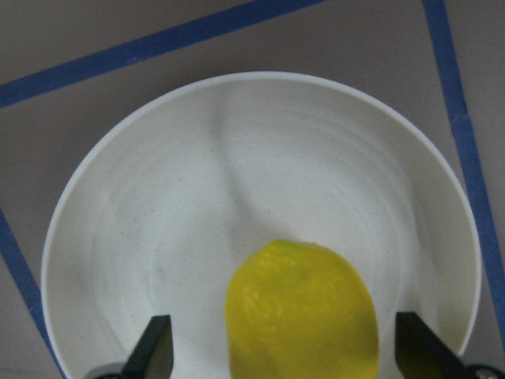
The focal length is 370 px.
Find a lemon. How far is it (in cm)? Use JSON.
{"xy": [302, 323], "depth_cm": 13.3}
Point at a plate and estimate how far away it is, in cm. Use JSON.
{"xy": [237, 162], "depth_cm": 17.5}
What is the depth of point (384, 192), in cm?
17.8
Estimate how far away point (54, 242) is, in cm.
15.6
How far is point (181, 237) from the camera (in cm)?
18.2
